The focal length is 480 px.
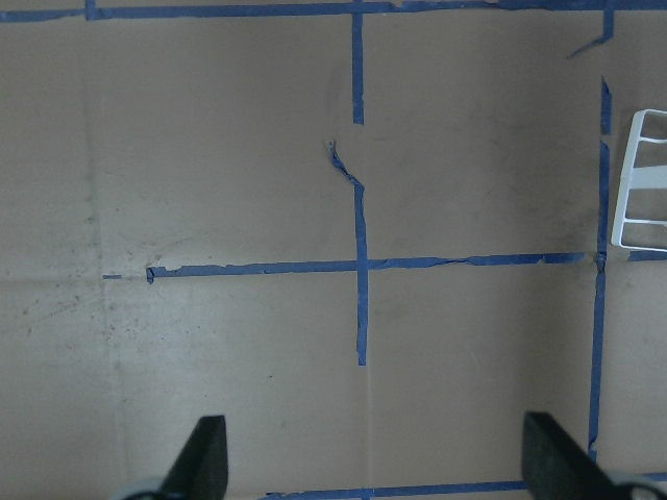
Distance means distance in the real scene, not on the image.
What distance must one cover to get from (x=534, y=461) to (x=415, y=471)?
400mm

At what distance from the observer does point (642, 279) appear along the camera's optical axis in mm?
481

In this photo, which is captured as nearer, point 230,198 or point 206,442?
point 206,442

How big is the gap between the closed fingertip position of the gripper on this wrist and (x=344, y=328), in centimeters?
31.8

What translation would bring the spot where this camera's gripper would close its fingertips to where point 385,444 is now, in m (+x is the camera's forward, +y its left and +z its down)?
(0.333, -0.036, 0.142)

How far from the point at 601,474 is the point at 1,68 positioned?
1.764ft

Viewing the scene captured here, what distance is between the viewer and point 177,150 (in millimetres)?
451

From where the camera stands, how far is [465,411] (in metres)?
0.492

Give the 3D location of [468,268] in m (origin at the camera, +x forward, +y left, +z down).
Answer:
(0.474, -0.127, 0.021)

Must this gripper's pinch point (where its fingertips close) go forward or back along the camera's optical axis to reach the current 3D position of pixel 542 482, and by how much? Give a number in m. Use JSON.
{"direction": "back", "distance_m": 0.029}

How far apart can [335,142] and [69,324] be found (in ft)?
1.023

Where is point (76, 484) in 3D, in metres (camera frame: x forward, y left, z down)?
(0.486, 0.267, 0.242)

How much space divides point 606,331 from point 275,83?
408 mm

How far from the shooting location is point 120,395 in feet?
1.564

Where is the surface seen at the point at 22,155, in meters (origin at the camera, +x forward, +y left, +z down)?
(0.446, 0.295, -0.085)

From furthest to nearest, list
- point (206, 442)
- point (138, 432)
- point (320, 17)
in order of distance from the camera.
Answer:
point (138, 432) → point (320, 17) → point (206, 442)

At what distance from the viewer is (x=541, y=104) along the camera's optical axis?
45.8 centimetres

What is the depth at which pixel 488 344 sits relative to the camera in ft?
1.587

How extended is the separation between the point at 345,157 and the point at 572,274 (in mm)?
253

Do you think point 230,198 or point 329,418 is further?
point 329,418

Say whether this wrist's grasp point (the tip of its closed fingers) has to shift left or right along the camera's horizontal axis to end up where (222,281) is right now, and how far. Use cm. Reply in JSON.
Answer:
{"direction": "left", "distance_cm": 12.4}

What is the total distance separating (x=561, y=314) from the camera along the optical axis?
0.483 meters

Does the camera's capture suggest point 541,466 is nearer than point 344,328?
Yes

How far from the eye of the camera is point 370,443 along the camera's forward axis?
1.614 feet

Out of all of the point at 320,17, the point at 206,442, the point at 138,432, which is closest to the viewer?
the point at 206,442

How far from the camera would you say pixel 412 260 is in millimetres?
471

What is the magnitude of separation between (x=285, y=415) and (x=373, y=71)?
34.6cm
